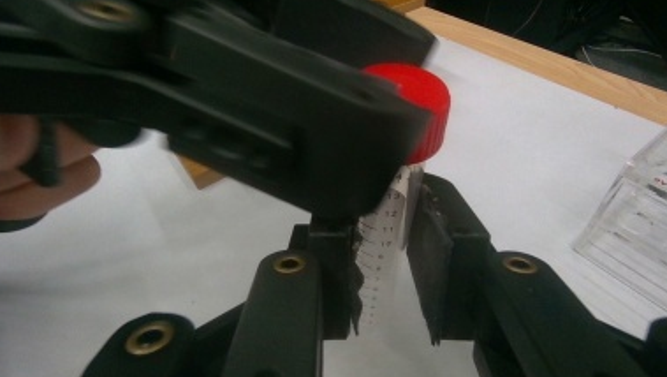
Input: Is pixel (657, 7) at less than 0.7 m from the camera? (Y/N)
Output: N
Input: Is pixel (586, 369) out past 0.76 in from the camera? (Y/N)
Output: Y
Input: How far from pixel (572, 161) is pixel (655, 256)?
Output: approx. 96 mm
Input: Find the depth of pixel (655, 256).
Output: approx. 219 mm
